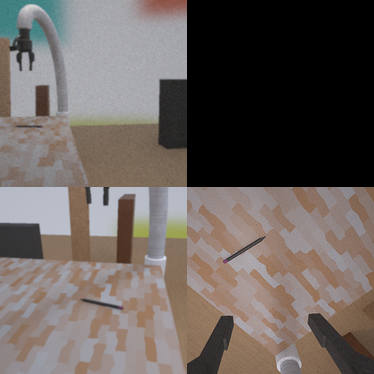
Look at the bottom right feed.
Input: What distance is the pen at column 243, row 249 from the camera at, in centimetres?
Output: 32.5 cm.
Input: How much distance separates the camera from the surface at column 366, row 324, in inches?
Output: 66.7 in.
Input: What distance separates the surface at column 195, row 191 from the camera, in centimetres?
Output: 26.8 cm.
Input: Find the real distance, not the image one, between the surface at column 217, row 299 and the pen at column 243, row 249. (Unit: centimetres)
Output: 17.7 cm.
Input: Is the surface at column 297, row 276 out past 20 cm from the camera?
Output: Yes.
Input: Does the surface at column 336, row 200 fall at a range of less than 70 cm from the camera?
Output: Yes.
